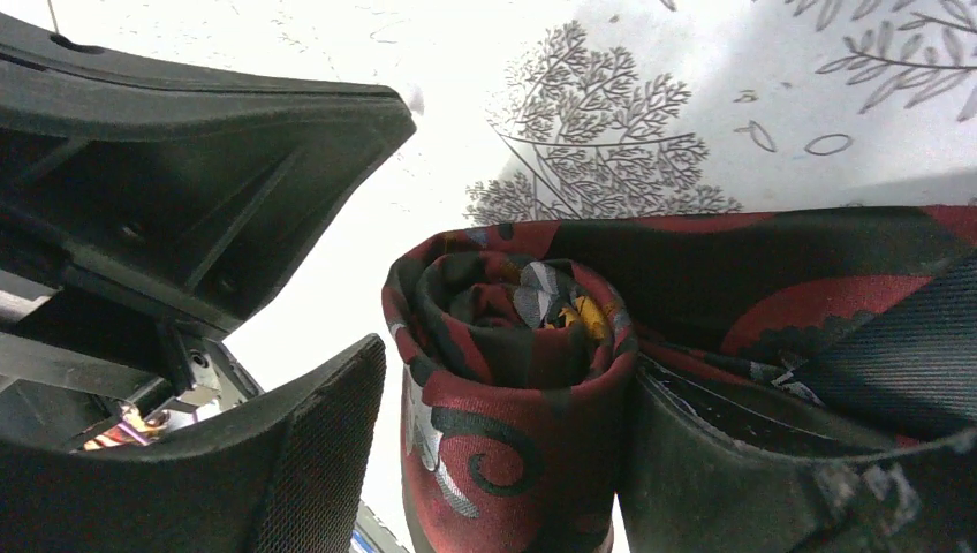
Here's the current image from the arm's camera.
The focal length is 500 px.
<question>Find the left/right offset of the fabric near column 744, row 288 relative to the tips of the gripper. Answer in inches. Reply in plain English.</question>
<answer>The lateral offset of the fabric near column 744, row 288 from the gripper fingertips is 2.3 in to the right.</answer>
